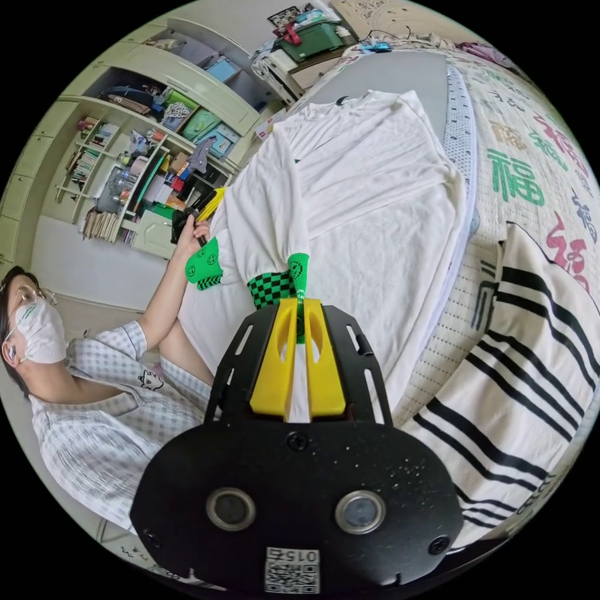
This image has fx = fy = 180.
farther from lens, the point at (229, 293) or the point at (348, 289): The point at (229, 293)
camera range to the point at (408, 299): 5.8 inches
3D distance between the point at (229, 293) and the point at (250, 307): 2.6 inches
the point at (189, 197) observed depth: 67.1 inches
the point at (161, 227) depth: 53.7 inches
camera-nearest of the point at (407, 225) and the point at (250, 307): The point at (407, 225)
